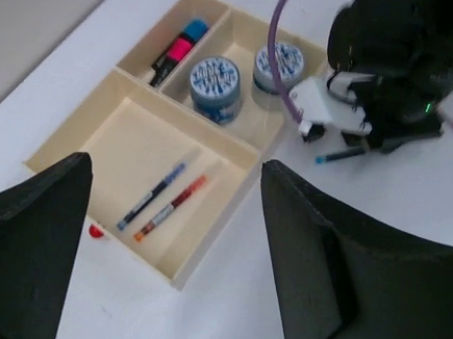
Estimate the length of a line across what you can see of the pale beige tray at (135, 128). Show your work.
Actual span ≈ 22.6 cm
Edge pixels: (116, 68), (251, 185)
Span in the image = √((251 - 116)² + (185 - 68)²) = 179 px
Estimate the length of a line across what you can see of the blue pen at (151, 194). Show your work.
Actual span ≈ 14.1 cm
Edge pixels: (118, 228), (198, 149)
Span in the image = √((198 - 118)² + (228 - 149)²) = 112 px
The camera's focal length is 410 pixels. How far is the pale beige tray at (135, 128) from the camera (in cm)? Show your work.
Distance from the camera = focal length × actual span / span in the image = 410 × 22.6 / 179 = 51.8 cm
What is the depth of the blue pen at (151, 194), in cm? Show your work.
Distance from the camera = focal length × actual span / span in the image = 410 × 14.1 / 112 = 51.6 cm
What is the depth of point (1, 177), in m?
0.550
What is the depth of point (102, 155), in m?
0.547
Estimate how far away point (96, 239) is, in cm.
49.5
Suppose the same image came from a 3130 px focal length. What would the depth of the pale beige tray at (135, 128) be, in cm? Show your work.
Distance from the camera = focal length × actual span / span in the image = 3130 × 22.6 / 179 = 395.2 cm
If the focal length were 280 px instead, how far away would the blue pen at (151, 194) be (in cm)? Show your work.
Distance from the camera = focal length × actual span / span in the image = 280 × 14.1 / 112 = 35.2 cm
